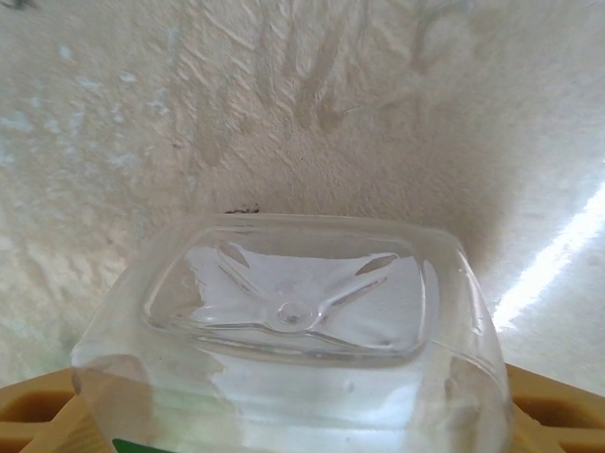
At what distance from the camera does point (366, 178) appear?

About 9 centimetres from the camera.

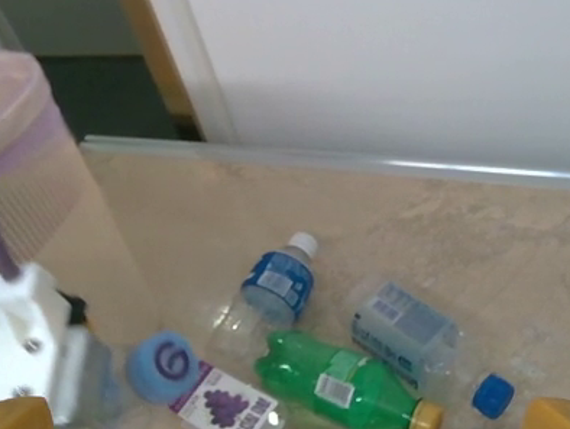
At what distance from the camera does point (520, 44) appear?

About 63 centimetres from the camera.

